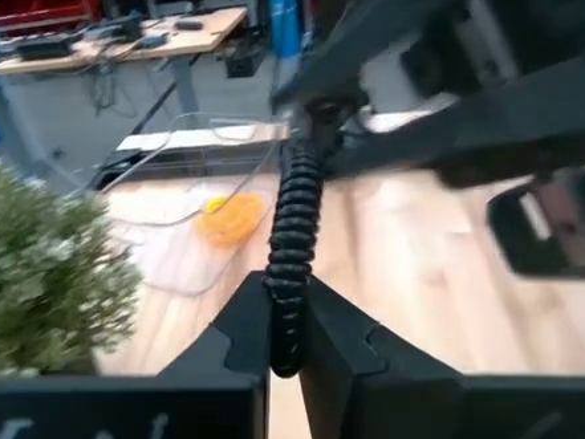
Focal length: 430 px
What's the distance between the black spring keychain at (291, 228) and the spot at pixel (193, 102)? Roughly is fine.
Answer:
Roughly 2409mm.
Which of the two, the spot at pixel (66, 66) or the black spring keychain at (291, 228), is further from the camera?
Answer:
The spot at pixel (66, 66).
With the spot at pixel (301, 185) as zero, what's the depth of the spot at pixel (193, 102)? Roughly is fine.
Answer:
Roughly 2245mm.
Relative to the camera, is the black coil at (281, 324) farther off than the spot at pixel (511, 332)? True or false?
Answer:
False.
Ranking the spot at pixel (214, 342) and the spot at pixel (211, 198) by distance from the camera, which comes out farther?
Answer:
The spot at pixel (211, 198).
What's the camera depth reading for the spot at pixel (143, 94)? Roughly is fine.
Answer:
Roughly 2797mm.
